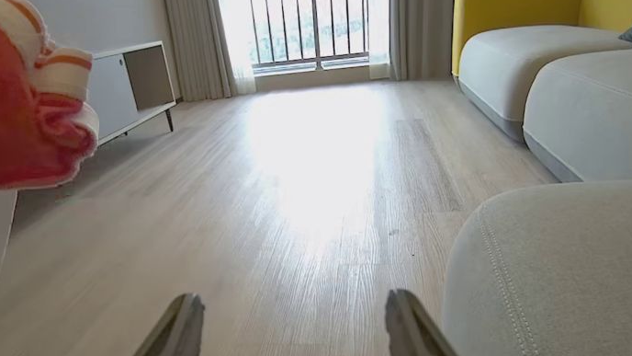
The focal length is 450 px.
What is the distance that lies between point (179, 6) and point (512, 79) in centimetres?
245.6

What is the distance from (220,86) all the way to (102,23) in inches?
41.00

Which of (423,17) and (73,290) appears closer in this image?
(73,290)

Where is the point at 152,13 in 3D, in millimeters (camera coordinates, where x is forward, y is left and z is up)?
(3149, 1097, 1100)

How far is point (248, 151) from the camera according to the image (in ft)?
6.90

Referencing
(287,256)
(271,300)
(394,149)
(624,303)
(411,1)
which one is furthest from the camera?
(411,1)

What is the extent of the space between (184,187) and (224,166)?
230mm

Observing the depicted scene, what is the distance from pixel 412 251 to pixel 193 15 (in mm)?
2784

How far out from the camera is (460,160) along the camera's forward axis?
1.71 m

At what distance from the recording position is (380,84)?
10.810ft

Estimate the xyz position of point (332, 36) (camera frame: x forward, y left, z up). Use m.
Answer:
(3.517, -0.115, 1.030)

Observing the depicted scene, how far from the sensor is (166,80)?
2.52 m

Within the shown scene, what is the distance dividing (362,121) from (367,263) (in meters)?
1.36

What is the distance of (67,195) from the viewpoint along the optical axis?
1.82 meters

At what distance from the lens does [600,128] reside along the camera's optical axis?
110.4 centimetres

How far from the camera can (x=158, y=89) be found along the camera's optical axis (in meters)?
2.44

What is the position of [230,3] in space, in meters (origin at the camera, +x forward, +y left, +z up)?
(3.362, 0.611, 1.228)

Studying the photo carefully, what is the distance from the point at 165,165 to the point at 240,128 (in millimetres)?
602

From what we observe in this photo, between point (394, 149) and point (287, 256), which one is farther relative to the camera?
point (394, 149)

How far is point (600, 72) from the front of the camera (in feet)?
3.96

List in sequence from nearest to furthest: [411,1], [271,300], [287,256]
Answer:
[271,300] < [287,256] < [411,1]

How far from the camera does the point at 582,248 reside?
40.9 centimetres

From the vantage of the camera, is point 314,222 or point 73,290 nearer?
point 73,290
